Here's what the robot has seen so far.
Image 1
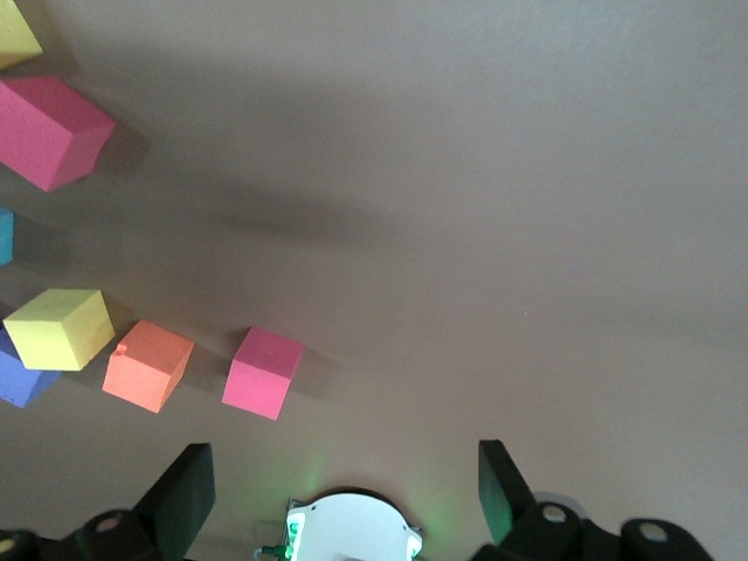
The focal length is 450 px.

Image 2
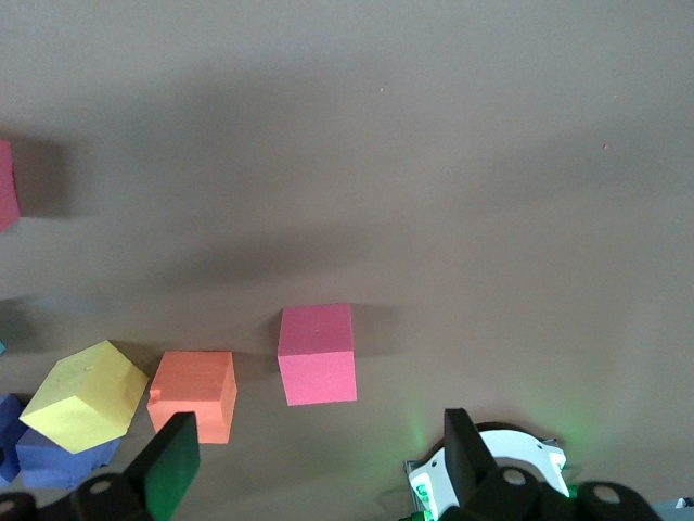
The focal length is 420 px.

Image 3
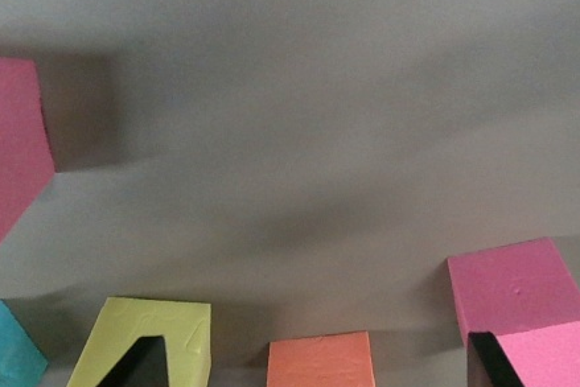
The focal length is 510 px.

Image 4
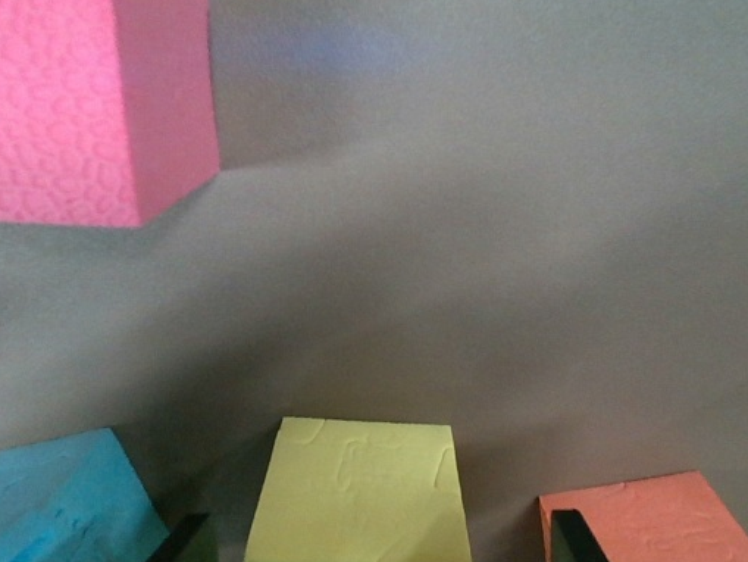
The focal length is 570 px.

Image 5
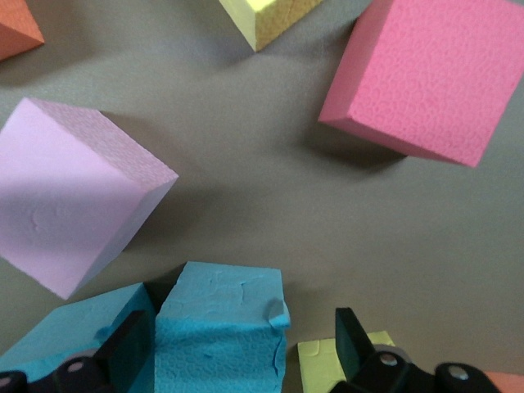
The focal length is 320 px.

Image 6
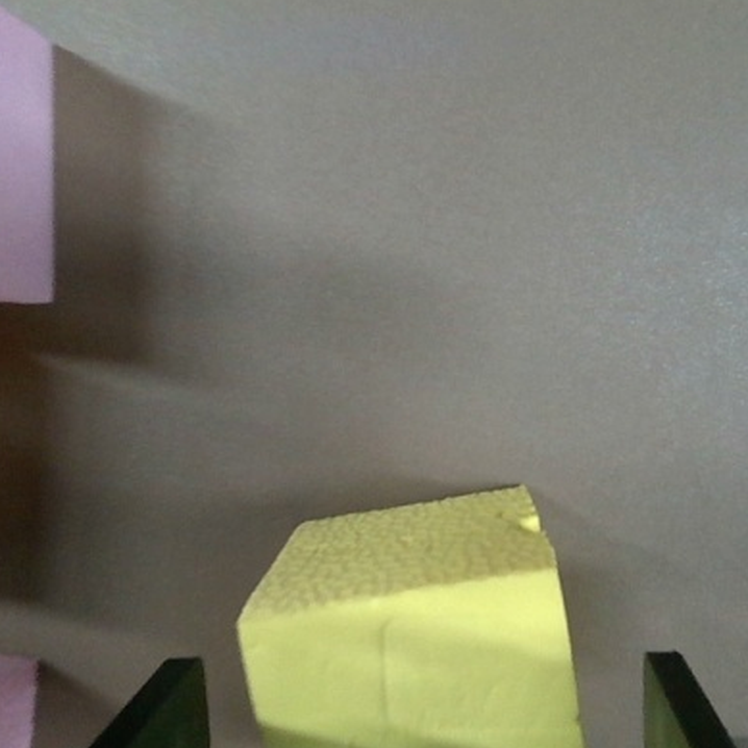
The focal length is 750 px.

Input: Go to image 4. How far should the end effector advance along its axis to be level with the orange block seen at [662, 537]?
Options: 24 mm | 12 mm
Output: 24 mm
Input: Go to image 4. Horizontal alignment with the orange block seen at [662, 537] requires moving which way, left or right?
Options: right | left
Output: right
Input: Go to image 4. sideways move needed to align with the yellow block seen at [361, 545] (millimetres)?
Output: 6 mm to the left.
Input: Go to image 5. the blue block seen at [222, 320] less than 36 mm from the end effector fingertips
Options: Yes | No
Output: Yes
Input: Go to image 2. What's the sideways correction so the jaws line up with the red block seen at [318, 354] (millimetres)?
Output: 12 mm to the left.
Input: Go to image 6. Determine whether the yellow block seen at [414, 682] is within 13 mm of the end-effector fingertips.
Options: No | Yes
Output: No
